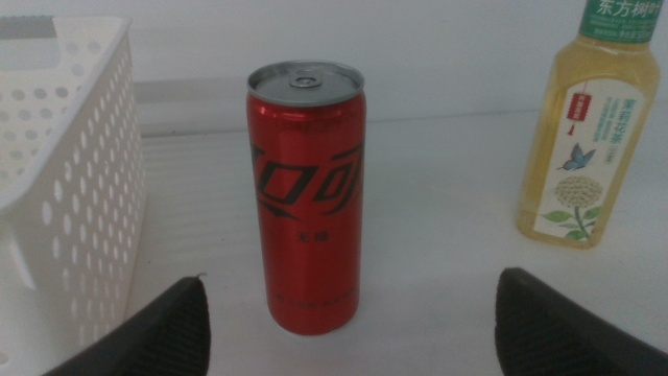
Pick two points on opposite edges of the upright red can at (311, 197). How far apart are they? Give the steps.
Real size ≈ 5.2 cm
Endpoints: (256, 197), (362, 197)
Size in pixels = 362 - 256 = 106 px
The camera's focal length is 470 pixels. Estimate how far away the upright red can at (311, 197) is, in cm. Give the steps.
Distance = focal length * real size / size in pixels = 470 * 5.2 / 106 = 23.1 cm
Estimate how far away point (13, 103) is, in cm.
36.0
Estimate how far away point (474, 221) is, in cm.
37.4
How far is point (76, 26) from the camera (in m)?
0.337
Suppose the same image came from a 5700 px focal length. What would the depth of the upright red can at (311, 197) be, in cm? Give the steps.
Distance = focal length * real size / size in pixels = 5700 * 5.2 / 106 = 279.6 cm
